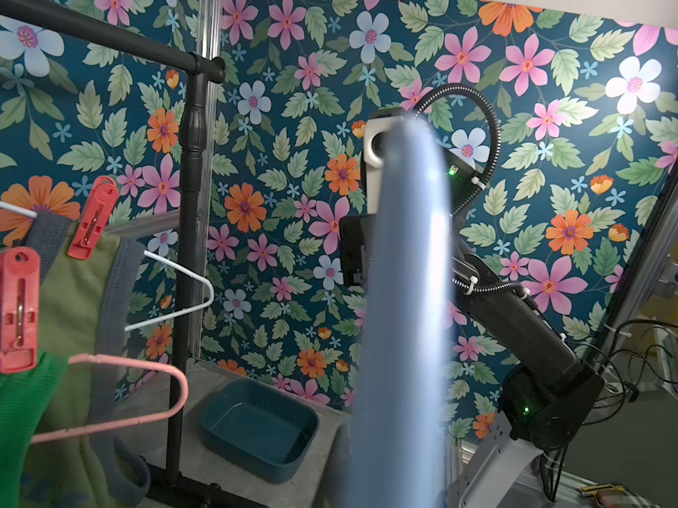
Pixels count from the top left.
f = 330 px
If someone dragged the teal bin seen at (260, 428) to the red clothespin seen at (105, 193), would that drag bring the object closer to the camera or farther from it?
closer

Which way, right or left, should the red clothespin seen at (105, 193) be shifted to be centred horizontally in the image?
right

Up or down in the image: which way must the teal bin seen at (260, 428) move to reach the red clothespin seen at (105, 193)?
up

